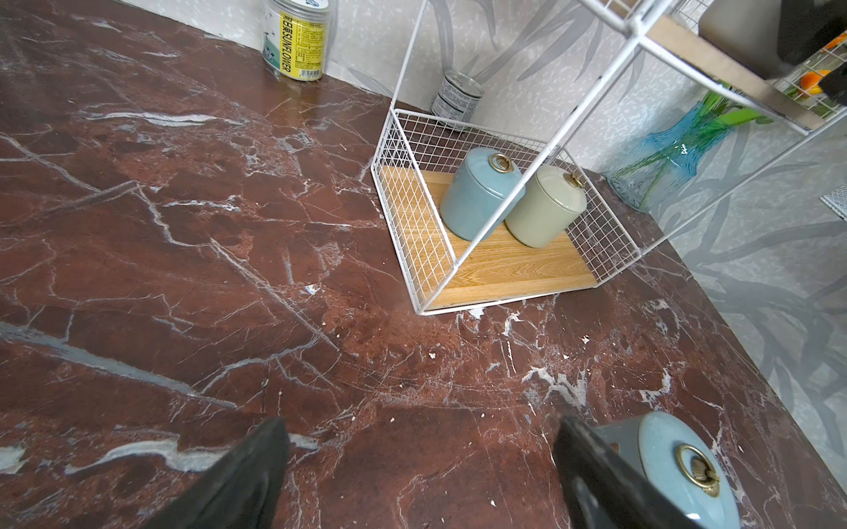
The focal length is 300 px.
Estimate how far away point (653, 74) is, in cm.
58.1
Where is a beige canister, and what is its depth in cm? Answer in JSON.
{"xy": [551, 204], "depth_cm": 34.7}
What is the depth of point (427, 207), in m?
0.369
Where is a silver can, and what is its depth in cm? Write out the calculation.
Position in the image: (460, 94)
Edge pixels: (450, 118), (467, 75)
Span in pixels = sqrt((467 - 450)^2 + (118 - 75)^2) = 46 px
Actual span ≈ 7.8 cm
Distance = focal length * actual span / span in pixels = 300 * 7.8 / 46 = 50.9 cm
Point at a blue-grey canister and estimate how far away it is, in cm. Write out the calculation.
Position in the image: (486, 177)
Edge pixels: (455, 175), (497, 207)
Span in pixels = sqrt((497 - 455)^2 + (207 - 175)^2) = 53 px
Actual span ≈ 5.7 cm
Distance = focal length * actual span / span in pixels = 300 * 5.7 / 53 = 32.3 cm
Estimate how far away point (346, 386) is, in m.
0.234
